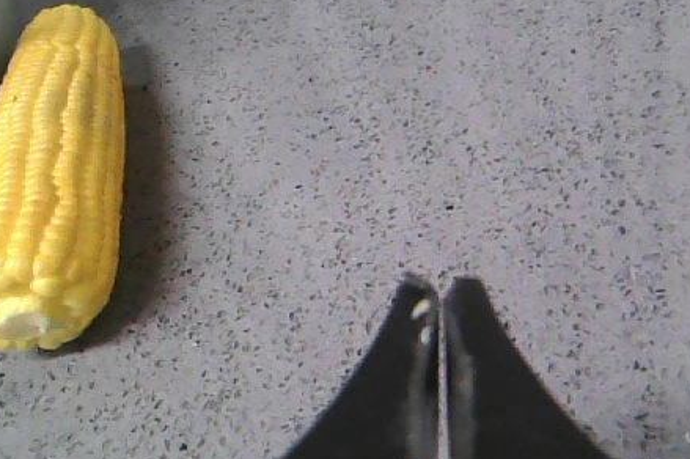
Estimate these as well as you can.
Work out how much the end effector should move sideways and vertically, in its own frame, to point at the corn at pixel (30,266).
left 12.0 centimeters, down 4.9 centimeters
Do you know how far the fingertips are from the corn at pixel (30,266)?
16.6 centimeters
